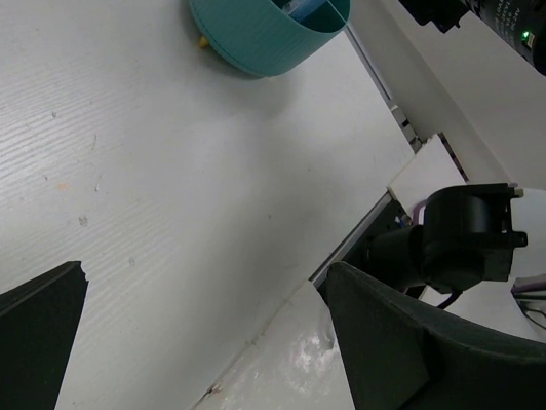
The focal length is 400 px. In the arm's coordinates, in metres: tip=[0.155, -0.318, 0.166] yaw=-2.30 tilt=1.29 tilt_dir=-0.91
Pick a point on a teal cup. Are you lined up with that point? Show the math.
Teal cup: at (239, 14)
Going straight down, the gripper lands at: (87, 317)
Offset right in the image ~ 0.079 m
Offset up in the image ~ 0.251 m
Image right, in the arm's axes = (cos(yaw), sin(yaw)) = (cos(-2.30), sin(-2.30)) = (-0.666, -0.746)
Image up, in the arm's axes = (-sin(yaw), cos(yaw)) = (0.746, -0.666)
Move = offset right * image right + offset up * image up = 0.079 * (-0.666, -0.746) + 0.251 * (0.746, -0.666) = (0.135, -0.226) m
Target = tip + move = (0.155, -0.318) + (0.135, -0.226) = (0.290, -0.544) m
Distance to move = sqrt(0.135**2 + (-0.226)**2) = 0.263 m
Lined up (within 0.02 m)? 0.263 >= 0.02, so no
